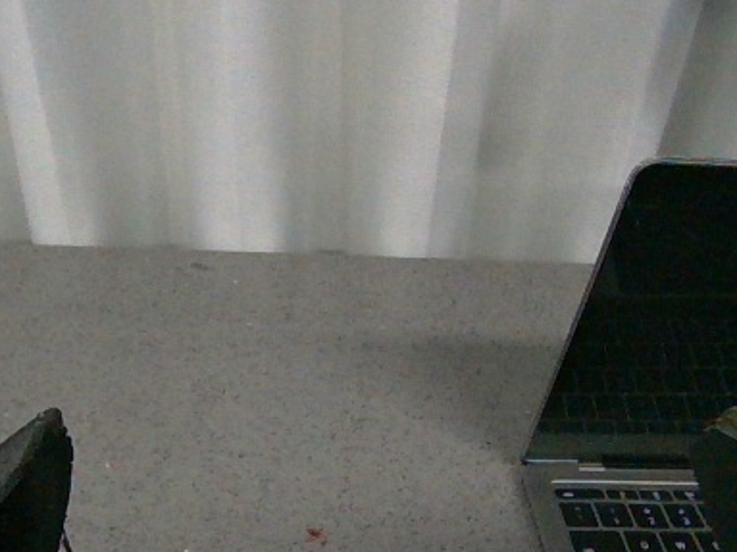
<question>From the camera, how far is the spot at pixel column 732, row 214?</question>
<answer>approx. 12.6 in</answer>
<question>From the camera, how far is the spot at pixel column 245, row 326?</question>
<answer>approx. 21.3 in</answer>
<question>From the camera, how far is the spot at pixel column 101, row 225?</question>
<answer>approx. 24.4 in</answer>
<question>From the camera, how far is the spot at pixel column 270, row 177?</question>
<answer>approx. 23.6 in</answer>
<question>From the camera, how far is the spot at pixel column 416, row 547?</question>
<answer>approx. 15.4 in</answer>
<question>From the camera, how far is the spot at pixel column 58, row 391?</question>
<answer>approx. 18.3 in</answer>
